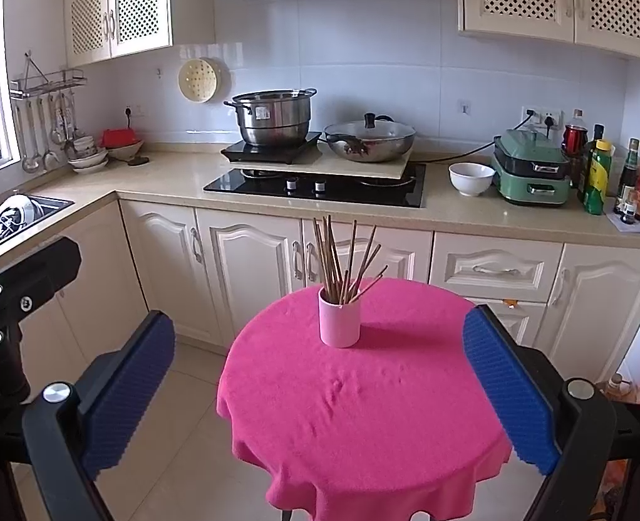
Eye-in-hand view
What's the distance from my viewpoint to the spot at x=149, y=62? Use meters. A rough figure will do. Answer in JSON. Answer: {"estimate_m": 1.7}
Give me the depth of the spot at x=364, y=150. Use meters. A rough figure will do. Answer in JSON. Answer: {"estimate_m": 1.2}
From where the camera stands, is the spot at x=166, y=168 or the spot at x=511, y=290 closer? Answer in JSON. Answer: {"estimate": "spot at x=511, y=290"}
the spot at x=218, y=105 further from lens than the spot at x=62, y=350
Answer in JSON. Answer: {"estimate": true}
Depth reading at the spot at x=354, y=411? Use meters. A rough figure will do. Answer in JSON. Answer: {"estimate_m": 0.6}
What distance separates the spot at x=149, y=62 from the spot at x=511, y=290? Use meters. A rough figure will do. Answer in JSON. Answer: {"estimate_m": 1.9}
